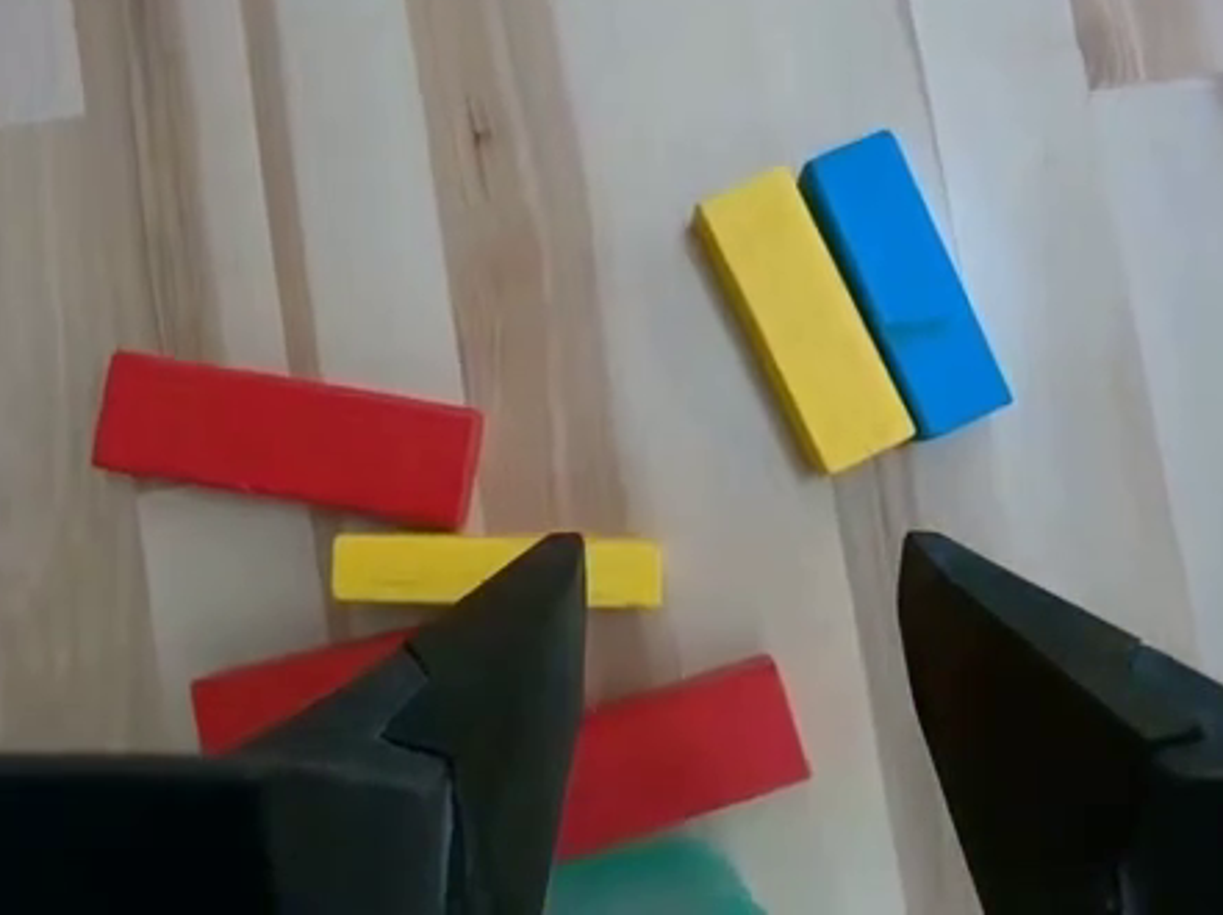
The side of the image the red block @ (248, 431) must move toward to reach the yellow block @ (755, 220) is the right.
In camera directions, the blue block @ (858, 184) must be moved to the yellow block @ (755, 220) by 0.026 meters to the left, 0.009 meters down and 0.001 meters back.
In image terms, the vertical direction the blue block @ (858, 184) must move to reach the red block @ (248, 431) is down.
